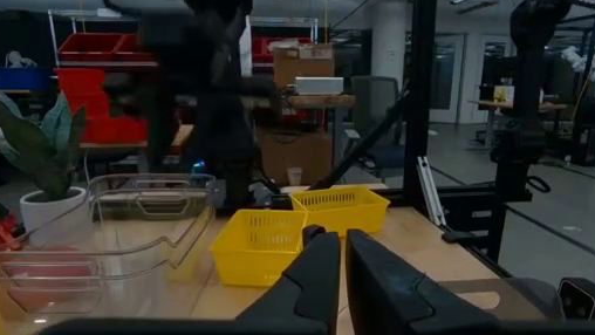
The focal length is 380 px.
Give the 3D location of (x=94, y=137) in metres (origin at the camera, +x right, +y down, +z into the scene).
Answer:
(-1.147, -0.166, 2.191)

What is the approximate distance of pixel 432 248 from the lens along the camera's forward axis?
0.611 meters

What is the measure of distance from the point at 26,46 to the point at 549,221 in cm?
554.6

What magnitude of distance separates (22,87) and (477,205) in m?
4.275

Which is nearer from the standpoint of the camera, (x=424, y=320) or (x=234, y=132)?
(x=424, y=320)

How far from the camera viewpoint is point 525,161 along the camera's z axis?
32.87 inches

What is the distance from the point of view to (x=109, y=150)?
7.314 ft

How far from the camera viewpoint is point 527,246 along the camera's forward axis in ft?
9.231

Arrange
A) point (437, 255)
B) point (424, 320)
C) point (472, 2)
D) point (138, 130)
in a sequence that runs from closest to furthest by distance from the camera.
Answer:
point (424, 320)
point (437, 255)
point (138, 130)
point (472, 2)

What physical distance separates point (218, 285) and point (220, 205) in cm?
28.5

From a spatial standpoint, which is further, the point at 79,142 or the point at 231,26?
the point at 79,142

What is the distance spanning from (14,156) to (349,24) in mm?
4721

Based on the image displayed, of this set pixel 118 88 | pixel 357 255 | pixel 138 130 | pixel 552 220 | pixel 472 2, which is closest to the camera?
pixel 357 255

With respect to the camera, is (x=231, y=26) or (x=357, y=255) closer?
(x=357, y=255)

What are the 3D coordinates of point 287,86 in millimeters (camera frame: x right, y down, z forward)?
(-68, -573, 2720)

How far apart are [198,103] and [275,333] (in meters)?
0.379

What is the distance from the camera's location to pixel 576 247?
2.784 metres

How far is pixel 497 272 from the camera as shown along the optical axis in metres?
0.534

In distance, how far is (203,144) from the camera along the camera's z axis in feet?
1.281

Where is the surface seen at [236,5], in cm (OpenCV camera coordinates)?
(-6.3, -16.7, 40.2)

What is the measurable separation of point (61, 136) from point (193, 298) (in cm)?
36.4

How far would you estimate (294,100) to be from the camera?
2463 mm

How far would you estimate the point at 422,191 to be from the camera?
0.793 metres
